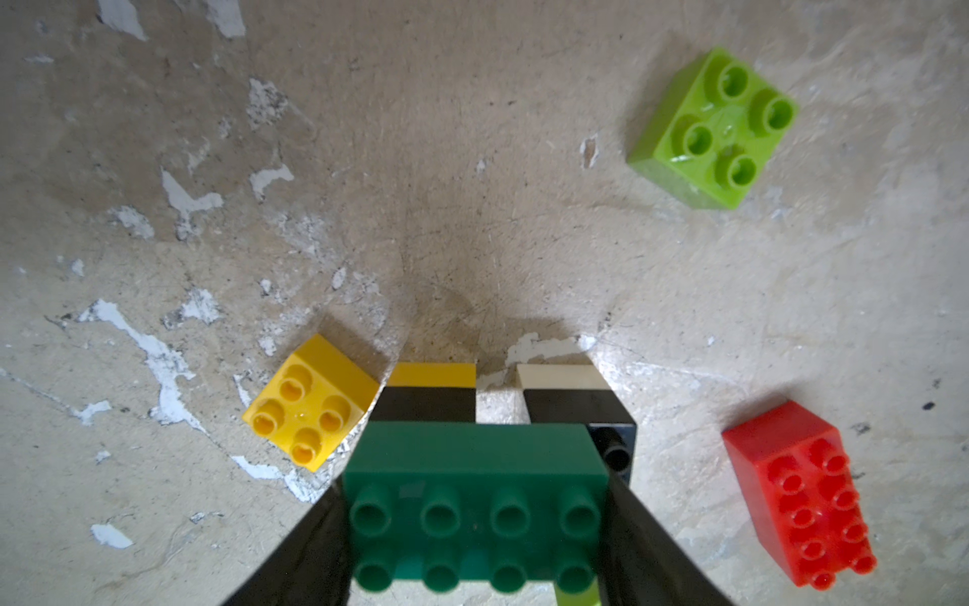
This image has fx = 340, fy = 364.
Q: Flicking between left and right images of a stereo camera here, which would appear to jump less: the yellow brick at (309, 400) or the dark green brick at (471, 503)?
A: the yellow brick
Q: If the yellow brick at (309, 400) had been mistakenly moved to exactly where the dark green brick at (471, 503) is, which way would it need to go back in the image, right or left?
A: left
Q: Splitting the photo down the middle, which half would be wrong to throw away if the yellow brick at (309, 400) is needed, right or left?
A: left
